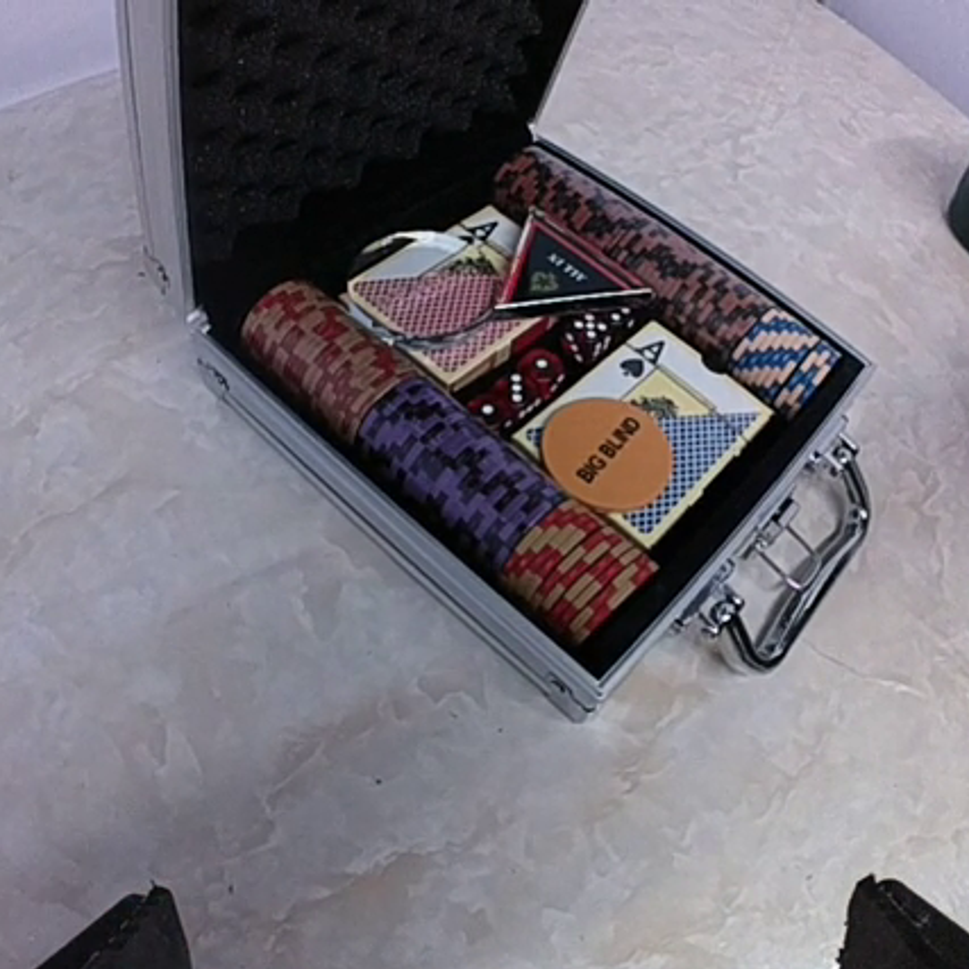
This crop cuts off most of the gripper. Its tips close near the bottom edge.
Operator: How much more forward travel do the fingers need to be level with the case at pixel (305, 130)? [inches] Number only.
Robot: 9.2
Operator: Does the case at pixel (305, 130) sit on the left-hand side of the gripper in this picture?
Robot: yes
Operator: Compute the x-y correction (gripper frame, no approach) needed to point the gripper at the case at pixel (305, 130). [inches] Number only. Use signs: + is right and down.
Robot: [-2.8, -4.3]
